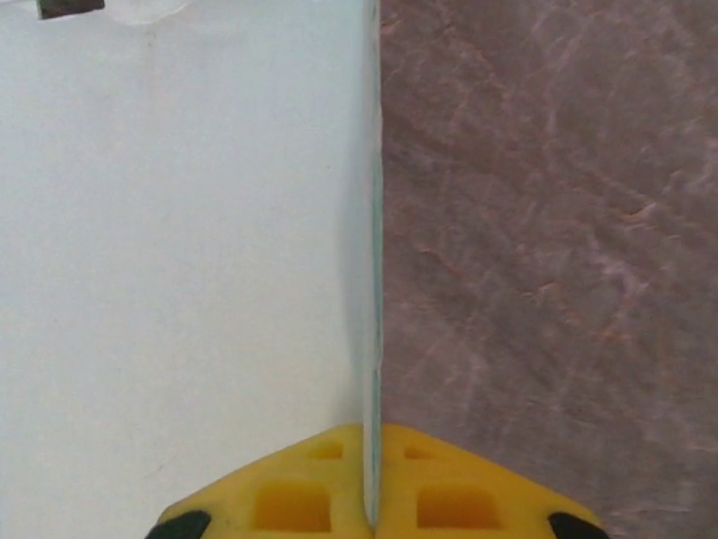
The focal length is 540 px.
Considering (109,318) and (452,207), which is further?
(452,207)

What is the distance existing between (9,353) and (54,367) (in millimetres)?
12

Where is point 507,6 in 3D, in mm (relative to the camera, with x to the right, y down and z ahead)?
(56, -99, 197)

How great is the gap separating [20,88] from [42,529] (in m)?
0.122

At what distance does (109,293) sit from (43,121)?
5.2 centimetres

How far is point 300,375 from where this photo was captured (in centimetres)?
16.4

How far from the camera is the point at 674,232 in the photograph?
0.214m

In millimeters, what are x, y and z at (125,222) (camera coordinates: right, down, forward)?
(-66, -13, 156)

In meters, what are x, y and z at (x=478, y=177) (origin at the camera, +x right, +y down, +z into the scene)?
(0.043, -0.033, 0.192)

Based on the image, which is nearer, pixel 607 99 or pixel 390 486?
pixel 390 486

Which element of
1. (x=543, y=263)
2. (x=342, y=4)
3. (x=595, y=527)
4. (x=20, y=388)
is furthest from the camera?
(x=543, y=263)

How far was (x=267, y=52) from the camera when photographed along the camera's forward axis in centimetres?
16.6

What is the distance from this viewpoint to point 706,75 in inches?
8.68

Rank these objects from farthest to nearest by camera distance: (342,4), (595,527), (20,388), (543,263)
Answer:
(543,263)
(342,4)
(20,388)
(595,527)

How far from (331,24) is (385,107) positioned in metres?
0.032

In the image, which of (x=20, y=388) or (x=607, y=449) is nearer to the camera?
(x=20, y=388)

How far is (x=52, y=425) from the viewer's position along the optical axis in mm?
153

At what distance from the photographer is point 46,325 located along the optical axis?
0.501 feet

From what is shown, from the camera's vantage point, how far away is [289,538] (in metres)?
0.061

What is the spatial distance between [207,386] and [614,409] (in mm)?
149

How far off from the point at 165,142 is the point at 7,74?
4.7cm

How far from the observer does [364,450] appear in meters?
0.082

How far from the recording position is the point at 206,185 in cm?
16.0
